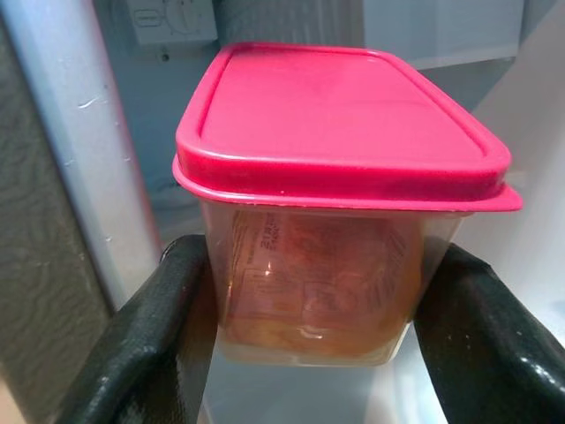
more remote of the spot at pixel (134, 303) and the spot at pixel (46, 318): the spot at pixel (46, 318)
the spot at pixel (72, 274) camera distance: 8.8 centimeters
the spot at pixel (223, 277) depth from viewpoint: 7.9 centimeters
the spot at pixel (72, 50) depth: 7.9 centimeters
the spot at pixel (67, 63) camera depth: 7.9 centimeters
